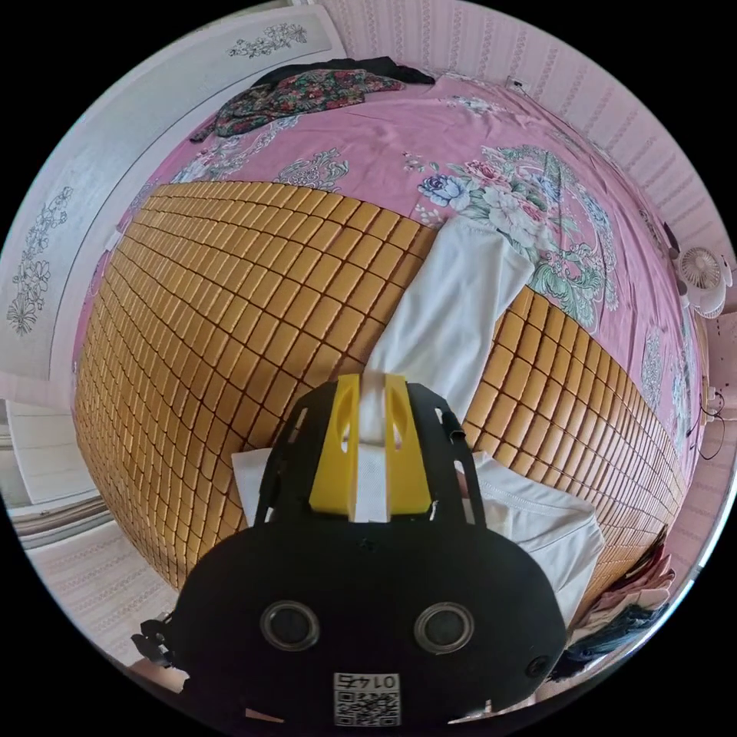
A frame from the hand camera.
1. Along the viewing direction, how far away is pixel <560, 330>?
0.163 m
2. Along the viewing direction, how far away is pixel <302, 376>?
0.182 m
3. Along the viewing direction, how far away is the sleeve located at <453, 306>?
0.171 m
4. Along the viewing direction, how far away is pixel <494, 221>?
0.175 m
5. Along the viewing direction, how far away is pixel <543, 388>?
0.162 m
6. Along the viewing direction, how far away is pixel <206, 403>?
0.190 m
